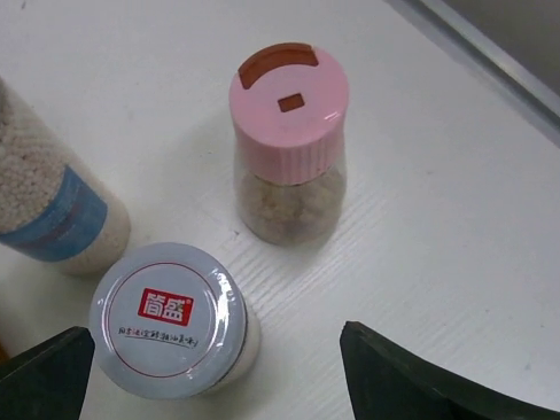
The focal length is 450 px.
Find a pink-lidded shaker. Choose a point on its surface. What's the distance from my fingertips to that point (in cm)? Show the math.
Where the fingertips would meet: pixel (215, 335), depth ≈ 14.9 cm
Pink-lidded shaker: pixel (288, 95), depth ≈ 17.4 cm
Ahead = object depth - fingertip depth = 17.4 - 14.9 = 2.5 cm
Right of the fingertips ≈ 2.7 cm
Down from the fingertips ≈ -8.9 cm
Distance = √(ahead² + right² + down²) = √(2.5² + 2.7² + (-8.9)²) = 9.6 cm
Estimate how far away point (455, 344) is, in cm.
24.8
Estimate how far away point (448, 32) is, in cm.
29.9
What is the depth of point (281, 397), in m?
0.253
